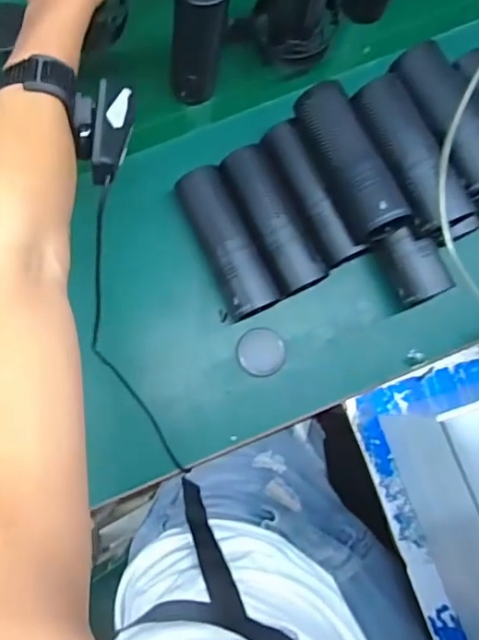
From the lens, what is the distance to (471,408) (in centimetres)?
47.9

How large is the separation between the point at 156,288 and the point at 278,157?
199 millimetres

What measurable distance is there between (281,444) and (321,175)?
0.315 m

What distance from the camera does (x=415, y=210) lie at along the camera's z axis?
0.568m

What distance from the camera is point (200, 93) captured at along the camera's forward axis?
0.651 metres

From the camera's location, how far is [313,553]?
1.910 feet

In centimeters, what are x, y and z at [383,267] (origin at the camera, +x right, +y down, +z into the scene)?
(15.1, -5.8, 61.6)

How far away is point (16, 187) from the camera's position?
299 millimetres

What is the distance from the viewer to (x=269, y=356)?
1.989 ft

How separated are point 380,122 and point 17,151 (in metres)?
0.390

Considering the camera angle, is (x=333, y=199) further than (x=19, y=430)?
Yes

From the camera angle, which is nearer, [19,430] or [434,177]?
[19,430]

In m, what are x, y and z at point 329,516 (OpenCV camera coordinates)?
(0.097, 0.216, 0.650)

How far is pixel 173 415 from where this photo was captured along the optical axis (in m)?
0.608

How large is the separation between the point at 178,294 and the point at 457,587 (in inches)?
16.25

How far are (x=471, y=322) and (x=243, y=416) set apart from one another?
10.25 inches

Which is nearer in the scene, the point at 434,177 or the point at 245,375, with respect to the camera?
the point at 434,177

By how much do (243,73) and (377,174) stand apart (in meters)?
0.276

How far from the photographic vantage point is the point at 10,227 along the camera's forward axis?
29.0 cm

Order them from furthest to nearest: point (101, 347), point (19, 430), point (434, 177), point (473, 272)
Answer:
point (473, 272)
point (101, 347)
point (434, 177)
point (19, 430)

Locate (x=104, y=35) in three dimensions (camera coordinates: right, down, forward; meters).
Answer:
(-0.146, -0.308, 0.573)

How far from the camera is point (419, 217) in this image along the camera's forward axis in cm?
56.6

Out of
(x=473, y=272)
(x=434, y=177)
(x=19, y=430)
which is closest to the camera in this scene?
(x=19, y=430)
